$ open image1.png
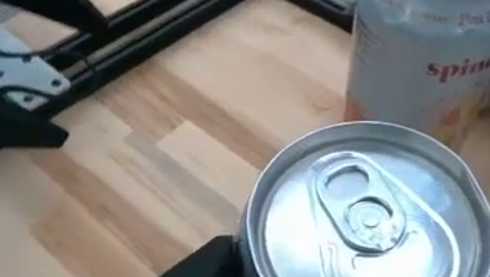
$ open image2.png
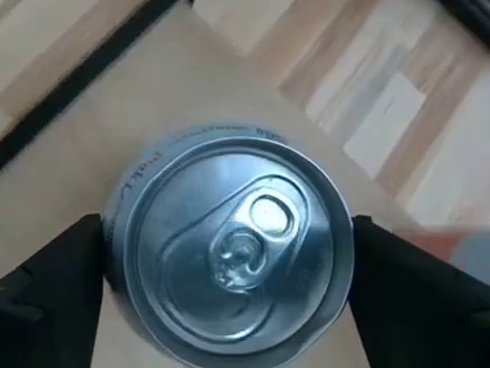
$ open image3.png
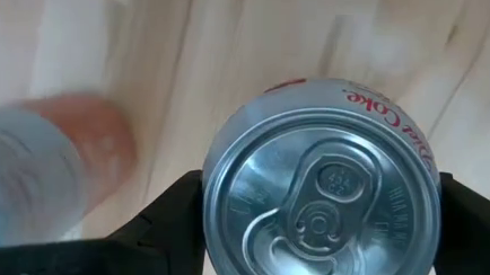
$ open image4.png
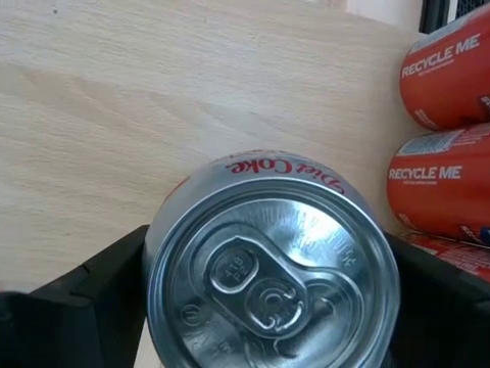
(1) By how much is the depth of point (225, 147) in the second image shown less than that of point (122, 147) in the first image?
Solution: 0.378 meters.
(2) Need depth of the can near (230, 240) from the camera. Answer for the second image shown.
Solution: 0.101 meters.
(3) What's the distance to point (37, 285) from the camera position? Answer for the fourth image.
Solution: 0.177 meters.
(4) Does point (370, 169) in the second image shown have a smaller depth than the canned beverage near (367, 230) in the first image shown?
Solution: No.
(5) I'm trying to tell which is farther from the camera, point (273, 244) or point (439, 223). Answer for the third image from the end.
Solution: Point (439, 223).
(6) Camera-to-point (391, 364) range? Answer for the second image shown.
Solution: 0.096 meters.
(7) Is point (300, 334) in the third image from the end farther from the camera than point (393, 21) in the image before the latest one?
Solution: No.
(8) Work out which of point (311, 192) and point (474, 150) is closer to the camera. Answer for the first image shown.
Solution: Point (311, 192).
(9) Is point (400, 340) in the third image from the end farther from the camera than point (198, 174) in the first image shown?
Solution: No.
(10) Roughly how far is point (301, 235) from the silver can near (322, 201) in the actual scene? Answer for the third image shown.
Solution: 0.010 meters.
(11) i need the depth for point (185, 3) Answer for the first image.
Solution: 0.627 meters.
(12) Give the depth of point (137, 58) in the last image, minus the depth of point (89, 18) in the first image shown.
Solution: -0.106 meters.
